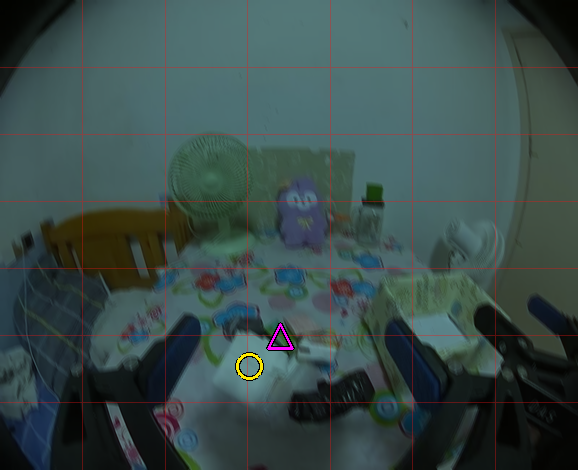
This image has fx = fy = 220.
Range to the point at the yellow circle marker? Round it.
0.24 m.
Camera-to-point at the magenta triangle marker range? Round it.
Close to 0.31 m.
